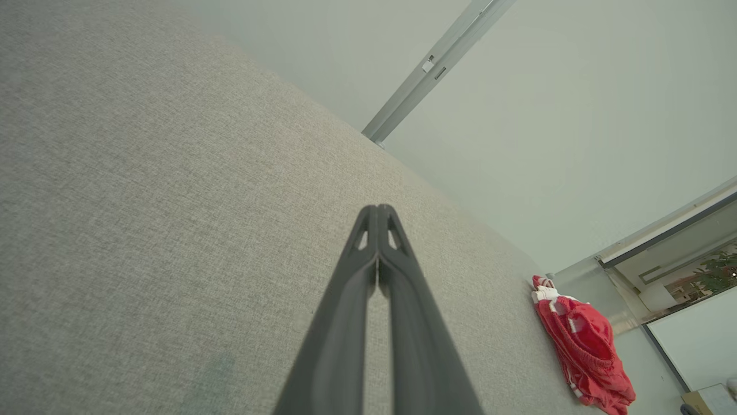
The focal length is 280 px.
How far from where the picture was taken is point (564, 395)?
35.8 cm

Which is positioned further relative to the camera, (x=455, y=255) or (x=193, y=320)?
(x=455, y=255)

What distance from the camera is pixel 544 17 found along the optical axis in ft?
2.00

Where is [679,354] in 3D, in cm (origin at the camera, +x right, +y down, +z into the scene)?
(261.7, 135.3, 223.0)

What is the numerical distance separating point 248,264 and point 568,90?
83.8 centimetres

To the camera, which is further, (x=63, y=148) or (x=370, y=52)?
(x=370, y=52)

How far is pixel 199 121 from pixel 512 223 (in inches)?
39.70

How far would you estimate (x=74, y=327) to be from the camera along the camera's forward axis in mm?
123

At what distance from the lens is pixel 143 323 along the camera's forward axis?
0.464ft

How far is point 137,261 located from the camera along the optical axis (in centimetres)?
15.4

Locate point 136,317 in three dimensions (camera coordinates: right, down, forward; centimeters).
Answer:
(-12.2, 6.4, 14.1)

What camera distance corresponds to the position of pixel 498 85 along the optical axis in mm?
705

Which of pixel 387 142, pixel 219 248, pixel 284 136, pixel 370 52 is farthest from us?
pixel 387 142

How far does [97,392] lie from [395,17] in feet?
2.33

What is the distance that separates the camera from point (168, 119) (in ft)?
0.73

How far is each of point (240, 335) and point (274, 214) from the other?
94 mm

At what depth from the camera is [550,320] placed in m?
0.43

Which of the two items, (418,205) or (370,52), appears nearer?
(418,205)

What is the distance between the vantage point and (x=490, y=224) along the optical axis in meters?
1.00

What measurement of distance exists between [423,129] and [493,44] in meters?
0.26

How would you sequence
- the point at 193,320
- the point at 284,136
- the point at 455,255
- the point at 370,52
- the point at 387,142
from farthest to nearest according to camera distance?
the point at 387,142 → the point at 370,52 → the point at 455,255 → the point at 284,136 → the point at 193,320

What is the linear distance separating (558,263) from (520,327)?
933mm

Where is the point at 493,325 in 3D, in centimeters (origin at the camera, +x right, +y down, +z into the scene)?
(15.1, 16.0, 34.3)
